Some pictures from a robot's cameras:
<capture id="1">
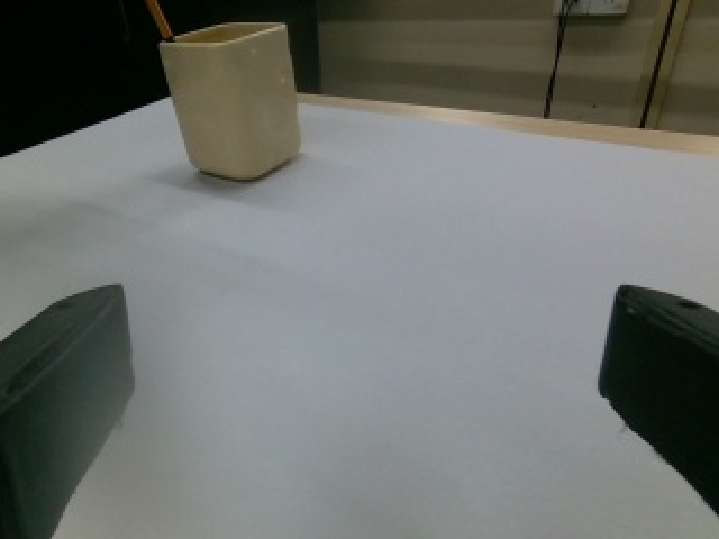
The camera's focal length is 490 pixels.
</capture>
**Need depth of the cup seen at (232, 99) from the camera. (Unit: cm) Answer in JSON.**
{"result_cm": 35.9}

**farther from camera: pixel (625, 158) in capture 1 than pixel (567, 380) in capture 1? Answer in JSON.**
{"result": true}

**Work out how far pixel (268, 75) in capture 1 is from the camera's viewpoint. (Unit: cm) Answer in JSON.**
{"result_cm": 37.3}

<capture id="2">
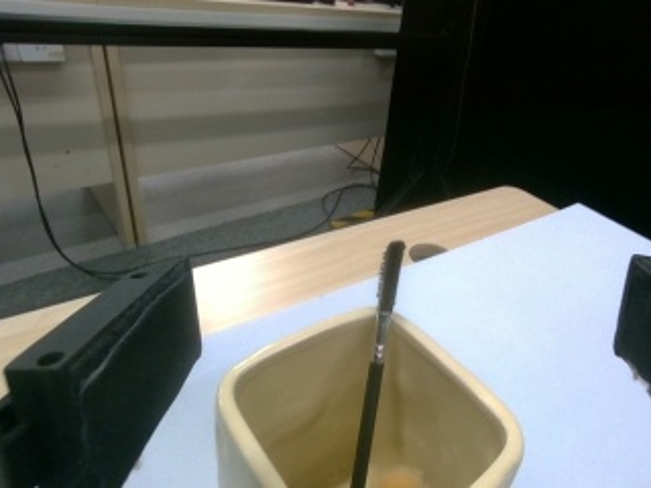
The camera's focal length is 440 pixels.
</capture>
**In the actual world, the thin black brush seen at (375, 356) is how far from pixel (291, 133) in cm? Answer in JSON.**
{"result_cm": 149.1}

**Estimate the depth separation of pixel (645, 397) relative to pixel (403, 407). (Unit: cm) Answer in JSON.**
{"result_cm": 10.0}

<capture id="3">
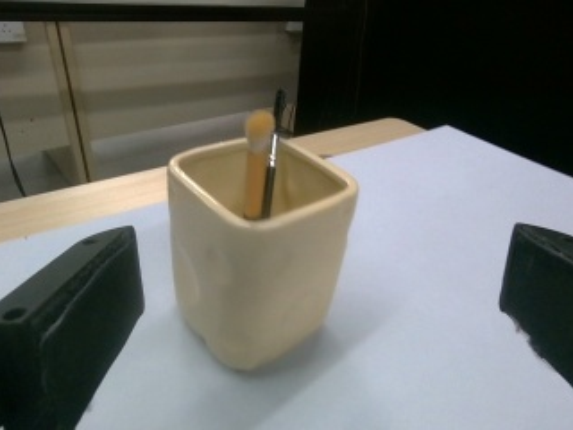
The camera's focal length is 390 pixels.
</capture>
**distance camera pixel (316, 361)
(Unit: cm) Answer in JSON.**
{"result_cm": 24.3}

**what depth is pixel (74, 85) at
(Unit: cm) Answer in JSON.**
{"result_cm": 123.9}

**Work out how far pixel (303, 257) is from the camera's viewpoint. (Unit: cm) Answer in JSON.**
{"result_cm": 19.3}

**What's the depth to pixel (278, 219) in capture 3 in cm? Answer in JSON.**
{"result_cm": 17.1}

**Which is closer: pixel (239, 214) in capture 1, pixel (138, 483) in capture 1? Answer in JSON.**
{"result": "pixel (138, 483) in capture 1"}

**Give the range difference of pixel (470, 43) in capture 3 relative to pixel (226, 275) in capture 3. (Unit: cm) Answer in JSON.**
{"result_cm": 88.2}

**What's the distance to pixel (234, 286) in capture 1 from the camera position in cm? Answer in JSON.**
{"result_cm": 28.1}

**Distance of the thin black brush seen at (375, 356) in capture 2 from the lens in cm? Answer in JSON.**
{"result_cm": 17.4}

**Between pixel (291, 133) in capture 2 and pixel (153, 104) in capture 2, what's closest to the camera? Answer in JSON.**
{"result": "pixel (153, 104) in capture 2"}

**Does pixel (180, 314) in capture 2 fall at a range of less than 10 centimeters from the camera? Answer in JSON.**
{"result": true}

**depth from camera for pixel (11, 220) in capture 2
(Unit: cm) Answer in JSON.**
{"result_cm": 143.7}

